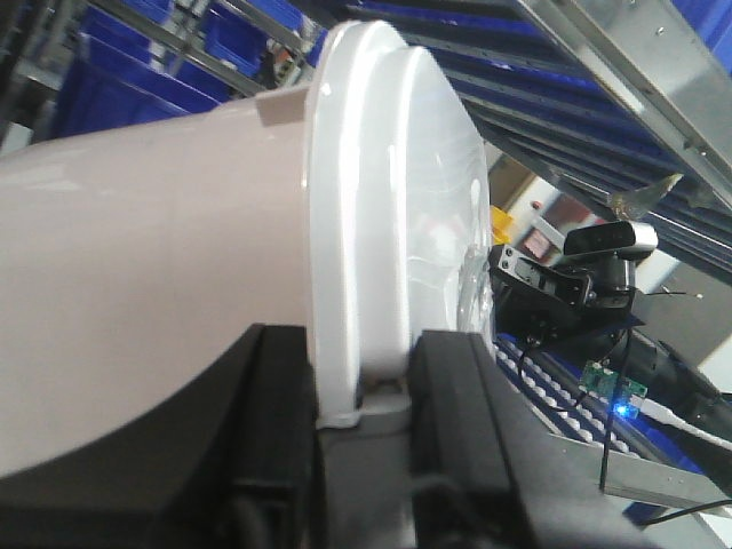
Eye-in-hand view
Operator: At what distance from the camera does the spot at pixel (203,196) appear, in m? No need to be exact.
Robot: 0.13 m or so.
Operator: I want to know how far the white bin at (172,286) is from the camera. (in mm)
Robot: I'd say 130 mm.
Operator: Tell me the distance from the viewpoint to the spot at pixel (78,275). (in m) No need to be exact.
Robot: About 0.15 m from the camera.
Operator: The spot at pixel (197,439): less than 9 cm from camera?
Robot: Yes.
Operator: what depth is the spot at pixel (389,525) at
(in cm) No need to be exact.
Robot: Its depth is about 8 cm.
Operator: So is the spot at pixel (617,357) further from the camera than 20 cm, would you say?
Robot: Yes.
